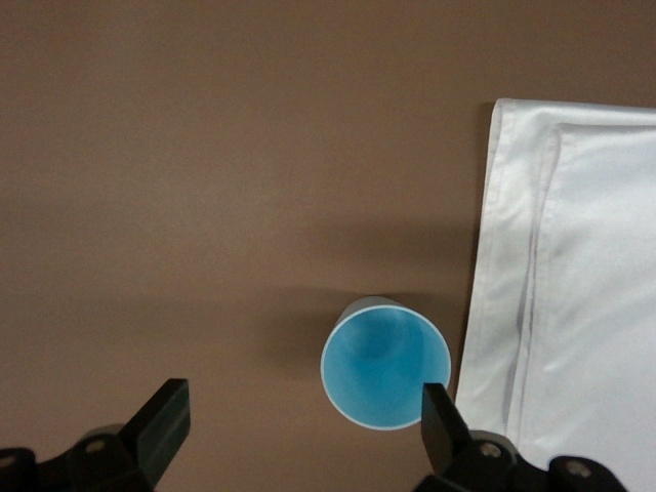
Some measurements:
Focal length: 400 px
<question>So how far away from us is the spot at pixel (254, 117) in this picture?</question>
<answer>approx. 0.306 meters</answer>
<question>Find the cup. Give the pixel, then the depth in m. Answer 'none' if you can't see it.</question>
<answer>(386, 374), 0.295 meters</answer>
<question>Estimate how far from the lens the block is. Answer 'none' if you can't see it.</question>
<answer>none</answer>
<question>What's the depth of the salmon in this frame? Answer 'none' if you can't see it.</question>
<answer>none</answer>
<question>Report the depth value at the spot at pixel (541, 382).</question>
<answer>approx. 0.313 meters</answer>
